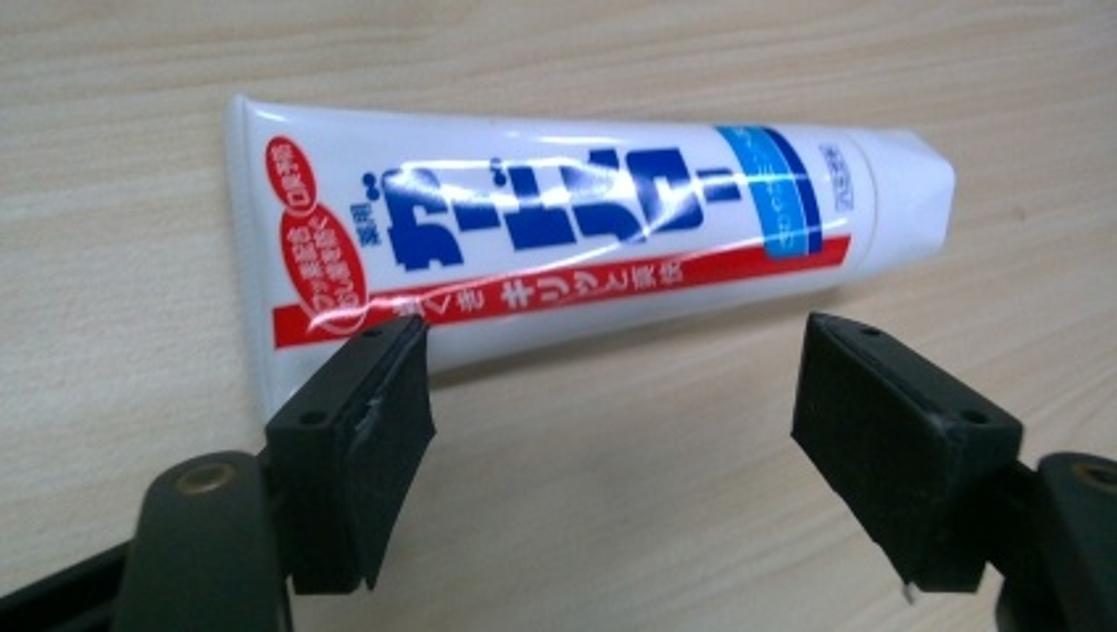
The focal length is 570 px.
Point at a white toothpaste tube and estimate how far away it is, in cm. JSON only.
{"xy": [536, 230], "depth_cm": 11.0}
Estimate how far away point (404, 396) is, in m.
0.08
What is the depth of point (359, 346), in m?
0.08
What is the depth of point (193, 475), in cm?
6.3
